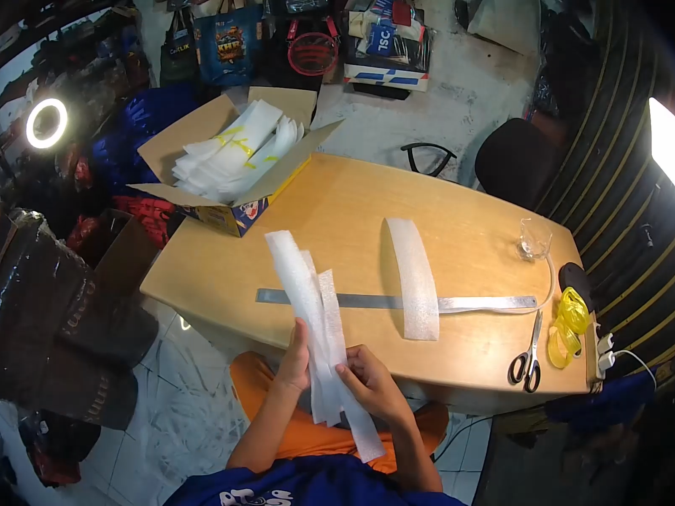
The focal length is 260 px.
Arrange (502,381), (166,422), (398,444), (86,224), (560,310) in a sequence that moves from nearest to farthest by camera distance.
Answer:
(398,444), (502,381), (560,310), (166,422), (86,224)

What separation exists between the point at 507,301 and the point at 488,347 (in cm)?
12.4

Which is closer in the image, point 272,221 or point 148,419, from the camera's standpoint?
point 272,221

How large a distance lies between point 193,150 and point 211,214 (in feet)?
0.52

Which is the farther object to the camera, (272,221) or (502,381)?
(272,221)

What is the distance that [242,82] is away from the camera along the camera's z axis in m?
1.20

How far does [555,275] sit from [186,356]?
1.60m

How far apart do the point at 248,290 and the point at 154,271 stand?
0.802 ft

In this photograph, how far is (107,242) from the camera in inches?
42.90

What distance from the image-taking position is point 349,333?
43.7 centimetres

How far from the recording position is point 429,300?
45.5 cm

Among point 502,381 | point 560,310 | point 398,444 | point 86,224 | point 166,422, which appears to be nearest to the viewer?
point 398,444

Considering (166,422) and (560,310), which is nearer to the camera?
(560,310)

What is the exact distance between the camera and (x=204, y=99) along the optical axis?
1.36 metres

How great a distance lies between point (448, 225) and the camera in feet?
2.05

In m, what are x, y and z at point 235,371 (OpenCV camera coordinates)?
(-0.281, 0.329, 0.629)

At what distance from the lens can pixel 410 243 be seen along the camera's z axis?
1.766 ft

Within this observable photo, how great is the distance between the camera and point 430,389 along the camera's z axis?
2.301ft

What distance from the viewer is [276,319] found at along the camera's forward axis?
0.45 m

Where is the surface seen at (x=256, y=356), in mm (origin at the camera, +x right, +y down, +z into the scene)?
(-225, 289, 661)

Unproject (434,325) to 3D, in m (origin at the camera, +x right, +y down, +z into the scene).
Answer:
(0.179, 0.130, 0.440)

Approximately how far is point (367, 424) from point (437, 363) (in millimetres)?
167

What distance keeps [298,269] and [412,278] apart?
9.34 inches
